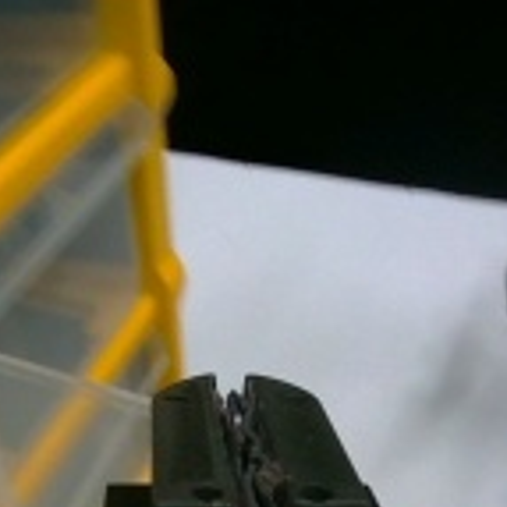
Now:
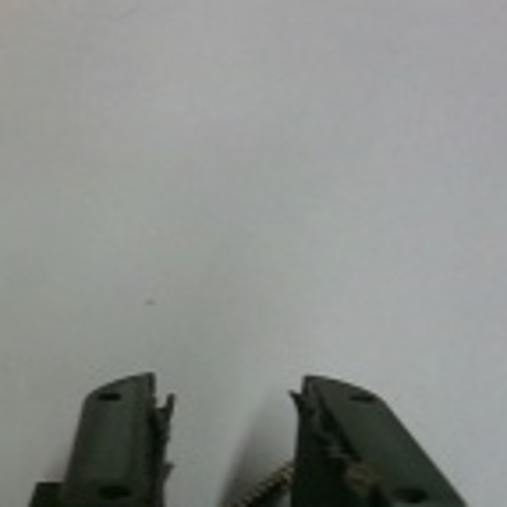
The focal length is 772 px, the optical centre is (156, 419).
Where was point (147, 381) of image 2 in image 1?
on the gripper
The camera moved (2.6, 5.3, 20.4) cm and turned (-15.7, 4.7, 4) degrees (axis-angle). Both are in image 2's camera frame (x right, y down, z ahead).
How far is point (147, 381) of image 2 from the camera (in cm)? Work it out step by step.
Match in image 1: it moves with the camera, so can't triangulate
Depth by eye: about 10.1 cm
